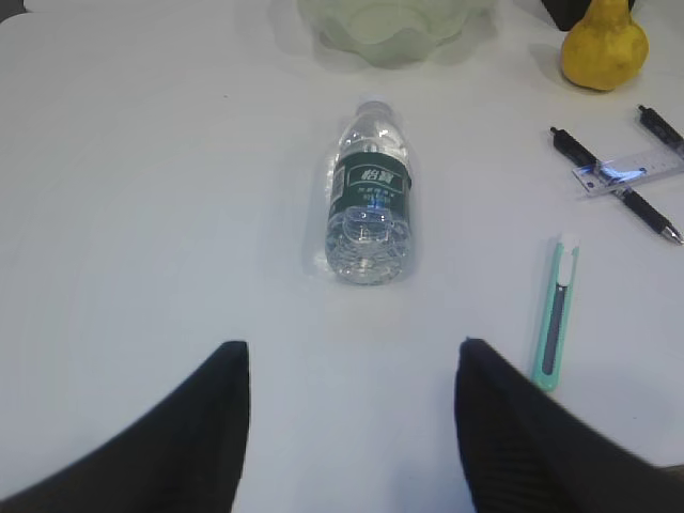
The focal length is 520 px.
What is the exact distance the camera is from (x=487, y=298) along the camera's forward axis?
38.3cm

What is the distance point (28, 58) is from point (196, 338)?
41.4 centimetres

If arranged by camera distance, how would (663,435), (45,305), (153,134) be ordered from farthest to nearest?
(153,134) > (45,305) > (663,435)

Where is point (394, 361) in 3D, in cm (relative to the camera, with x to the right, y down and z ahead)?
(3.6, 8.3, 35.5)

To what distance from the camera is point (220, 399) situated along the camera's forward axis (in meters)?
0.094

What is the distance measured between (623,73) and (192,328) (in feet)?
1.445

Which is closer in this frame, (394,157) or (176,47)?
(394,157)

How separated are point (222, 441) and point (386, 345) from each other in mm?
274

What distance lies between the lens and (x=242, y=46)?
58.3cm

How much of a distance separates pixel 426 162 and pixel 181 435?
412 millimetres

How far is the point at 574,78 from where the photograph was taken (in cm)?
51.5

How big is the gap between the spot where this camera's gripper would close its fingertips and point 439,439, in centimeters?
23.1

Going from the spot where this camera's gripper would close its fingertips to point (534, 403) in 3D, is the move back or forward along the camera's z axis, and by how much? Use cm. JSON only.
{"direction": "back", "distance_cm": 3.1}

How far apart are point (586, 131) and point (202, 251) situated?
35.8 centimetres

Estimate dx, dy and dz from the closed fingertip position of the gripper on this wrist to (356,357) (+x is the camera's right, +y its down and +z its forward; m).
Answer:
(0.007, 0.049, 0.237)

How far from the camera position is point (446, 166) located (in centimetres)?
46.5

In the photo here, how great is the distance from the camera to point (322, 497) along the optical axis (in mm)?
307

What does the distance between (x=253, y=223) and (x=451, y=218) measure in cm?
16.2

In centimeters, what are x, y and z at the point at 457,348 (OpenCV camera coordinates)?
(7.9, 7.5, 36.0)

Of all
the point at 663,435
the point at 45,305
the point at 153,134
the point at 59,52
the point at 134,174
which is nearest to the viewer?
the point at 663,435

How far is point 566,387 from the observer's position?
0.343 m

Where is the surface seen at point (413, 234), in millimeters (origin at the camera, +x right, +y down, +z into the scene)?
(57, -4, 420)

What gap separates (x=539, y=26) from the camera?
1.941ft

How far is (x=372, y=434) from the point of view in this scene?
32.7cm

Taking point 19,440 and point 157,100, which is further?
point 157,100

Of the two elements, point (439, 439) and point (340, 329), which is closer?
point (439, 439)

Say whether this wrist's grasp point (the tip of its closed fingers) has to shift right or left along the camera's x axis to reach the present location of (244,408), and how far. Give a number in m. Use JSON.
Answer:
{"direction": "left", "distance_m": 0.023}
